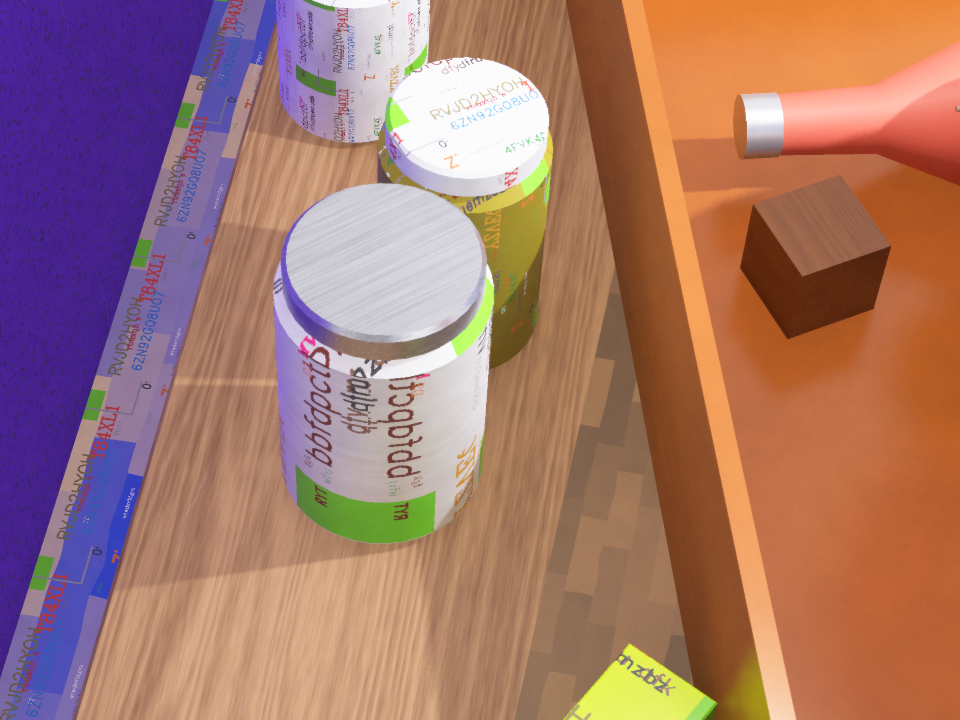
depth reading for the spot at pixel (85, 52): 166.3 cm
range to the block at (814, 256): 103.4 cm
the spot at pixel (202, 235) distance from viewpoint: 193.6 cm
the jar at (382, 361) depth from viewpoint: 89.1 cm
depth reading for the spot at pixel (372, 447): 92.9 cm
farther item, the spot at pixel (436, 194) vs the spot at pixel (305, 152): The spot at pixel (305, 152)
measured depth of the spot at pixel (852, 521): 100.5 cm
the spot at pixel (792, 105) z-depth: 107.8 cm
